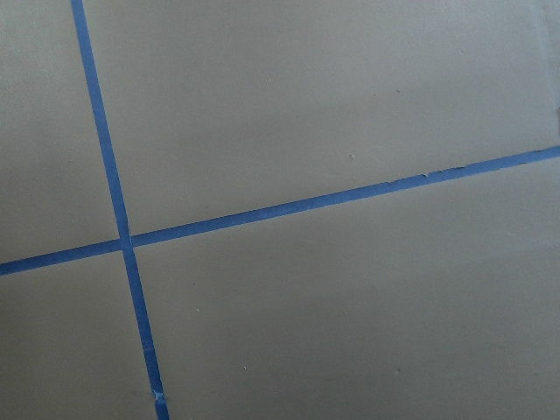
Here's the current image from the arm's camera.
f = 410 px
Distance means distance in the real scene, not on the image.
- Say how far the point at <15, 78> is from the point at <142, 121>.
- ~11.6 centimeters
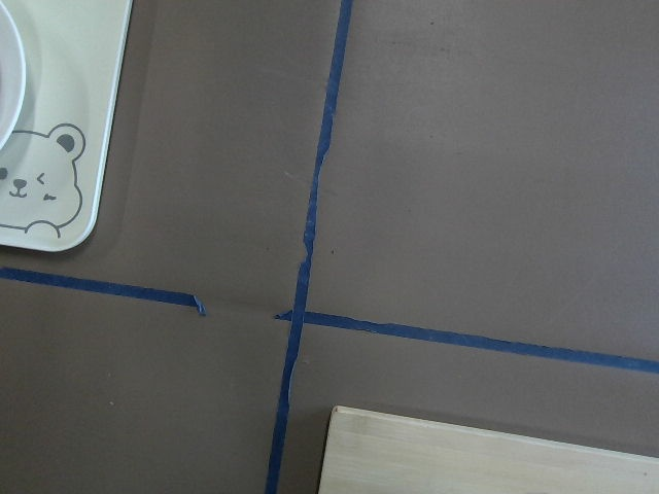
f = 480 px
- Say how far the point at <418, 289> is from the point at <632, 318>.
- ~18.1 centimeters
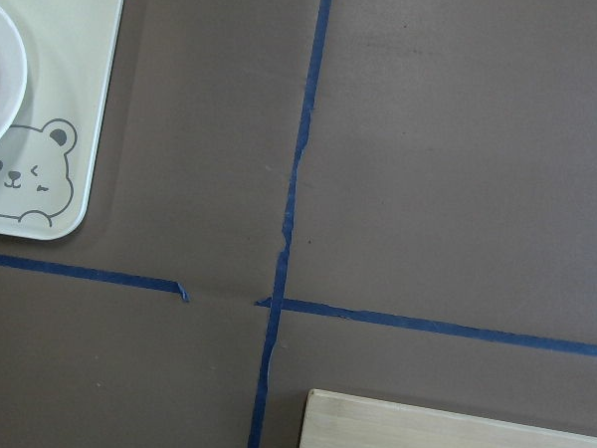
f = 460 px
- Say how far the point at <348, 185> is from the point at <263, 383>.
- ~19.1 centimeters
